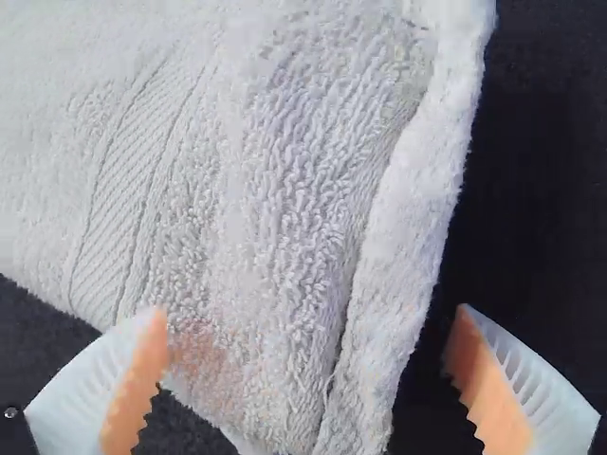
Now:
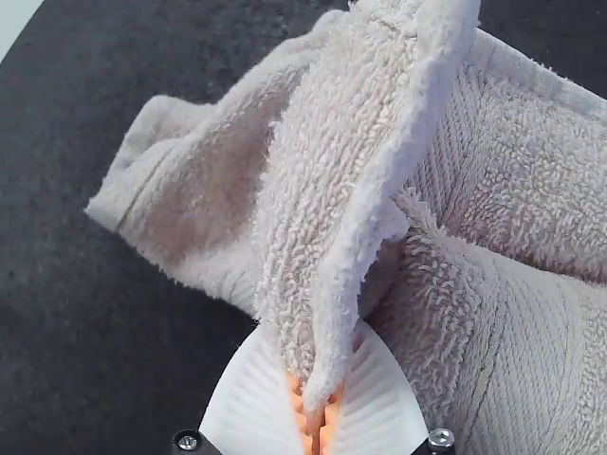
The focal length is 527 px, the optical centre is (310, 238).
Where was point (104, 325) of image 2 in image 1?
out of view
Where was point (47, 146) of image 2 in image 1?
out of view
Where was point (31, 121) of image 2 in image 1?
out of view
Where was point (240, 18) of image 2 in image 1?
out of view
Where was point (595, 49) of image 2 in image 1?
out of view
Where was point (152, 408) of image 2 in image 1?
out of view
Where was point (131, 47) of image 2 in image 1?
out of view
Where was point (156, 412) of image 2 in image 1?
out of view
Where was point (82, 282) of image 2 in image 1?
out of view
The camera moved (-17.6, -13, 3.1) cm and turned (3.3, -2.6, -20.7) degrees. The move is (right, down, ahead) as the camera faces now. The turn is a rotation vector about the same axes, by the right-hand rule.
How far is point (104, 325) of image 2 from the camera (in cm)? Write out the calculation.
Match in image 1: out of view, so can't triangulate
Depth by eye ≈ 23.5 cm
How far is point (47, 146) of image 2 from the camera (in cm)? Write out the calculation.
Match in image 1: out of view, so can't triangulate
Depth by eye ≈ 29.2 cm
